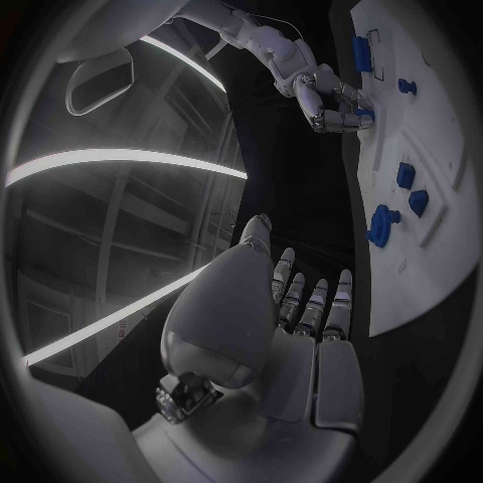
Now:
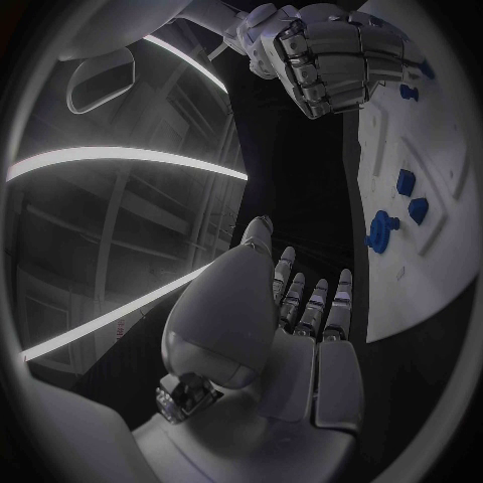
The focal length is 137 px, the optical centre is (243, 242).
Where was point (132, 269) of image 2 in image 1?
[133, 270]
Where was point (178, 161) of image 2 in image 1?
[177, 161]
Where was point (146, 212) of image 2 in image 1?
[146, 213]
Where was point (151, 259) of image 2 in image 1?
[152, 260]
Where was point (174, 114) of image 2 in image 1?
[173, 114]
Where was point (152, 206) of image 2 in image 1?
[152, 207]
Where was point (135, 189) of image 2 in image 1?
[134, 190]
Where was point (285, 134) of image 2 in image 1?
[284, 132]
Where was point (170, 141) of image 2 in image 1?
[169, 141]
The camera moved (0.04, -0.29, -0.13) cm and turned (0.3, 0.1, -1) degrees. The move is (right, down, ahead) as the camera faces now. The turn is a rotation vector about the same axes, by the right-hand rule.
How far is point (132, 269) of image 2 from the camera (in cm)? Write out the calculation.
Same point in image 1: (133, 270)
Lens distortion: too large to triangulate
Depth ≈ 180.9 cm
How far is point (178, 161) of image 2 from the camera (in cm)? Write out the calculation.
Same point in image 1: (177, 161)
Lens distortion: too large to triangulate
Depth ≈ 140.6 cm
